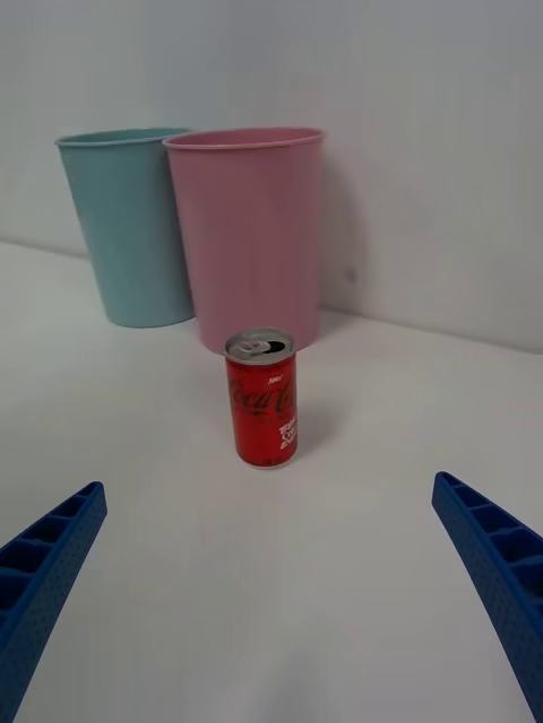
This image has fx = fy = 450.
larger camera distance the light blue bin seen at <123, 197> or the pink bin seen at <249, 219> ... light blue bin
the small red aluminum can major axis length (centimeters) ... 11
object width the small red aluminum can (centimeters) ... 5
